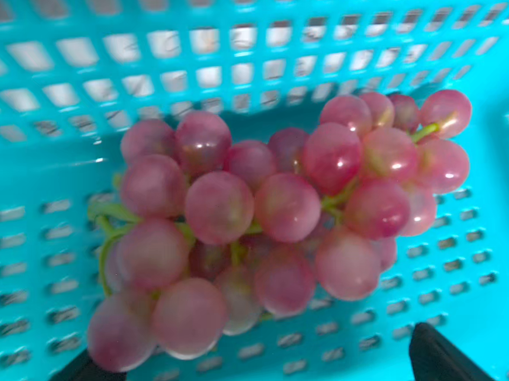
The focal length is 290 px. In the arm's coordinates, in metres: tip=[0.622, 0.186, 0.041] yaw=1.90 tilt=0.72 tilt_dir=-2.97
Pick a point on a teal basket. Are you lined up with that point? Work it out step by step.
Teal basket: pixel (35, 30)
Going straight down, the gripper lands at: (261, 328)
Offset right in the picture ≈ -0.067 m
Offset up in the picture ≈ 0.079 m
Picture right, in the arm's axes = (cos(yaw), sin(yaw)) = (cos(1.90), sin(1.90)) = (-0.323, 0.946)
Picture up, in the arm's axes = (-sin(yaw), cos(yaw)) = (-0.946, -0.323)
Move = offset right × picture right + offset up × picture up = -0.067 × (-0.323, 0.946) + 0.079 × (-0.946, -0.323) = (-0.053, -0.089) m
Goal = tip + move = (0.622, 0.186) + (-0.053, -0.089) = (0.569, 0.097) m
Distance to move = √((-0.053)² + (-0.089)²) = 0.104 m
Lined up (within 0.02 m)? 0.104 ≥ 0.02, so no
